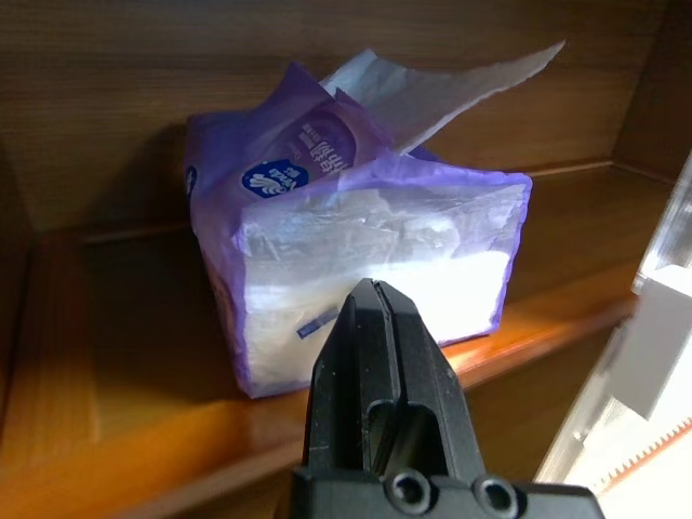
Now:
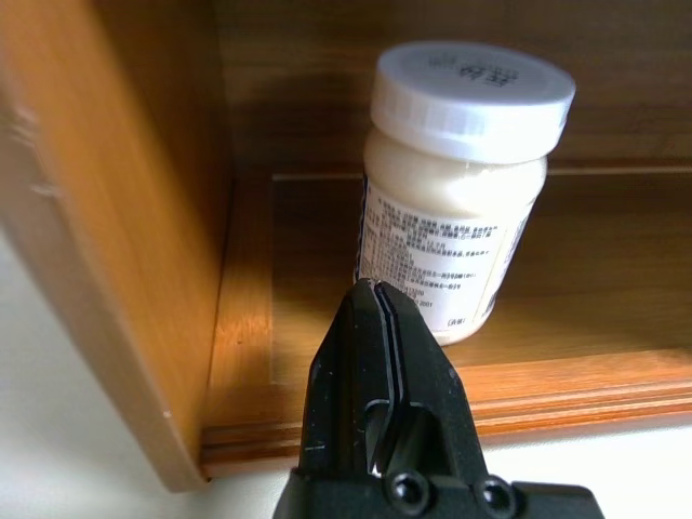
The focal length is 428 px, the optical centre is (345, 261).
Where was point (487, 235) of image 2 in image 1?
out of view
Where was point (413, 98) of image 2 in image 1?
hidden
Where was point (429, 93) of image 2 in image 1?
hidden
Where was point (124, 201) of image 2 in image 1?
out of view
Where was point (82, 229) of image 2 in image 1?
out of view
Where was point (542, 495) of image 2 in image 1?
on the gripper
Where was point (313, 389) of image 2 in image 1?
on the gripper
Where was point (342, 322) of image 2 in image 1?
on the gripper
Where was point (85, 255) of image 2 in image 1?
out of view
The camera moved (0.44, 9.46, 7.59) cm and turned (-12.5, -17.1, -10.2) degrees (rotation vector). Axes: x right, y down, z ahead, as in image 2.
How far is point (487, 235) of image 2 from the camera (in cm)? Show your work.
Same point in image 1: out of view, so can't triangulate
Depth ≈ 12.3 cm
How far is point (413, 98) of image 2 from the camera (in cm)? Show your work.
Same point in image 1: hidden, so can't triangulate
Depth ≈ 10.7 cm
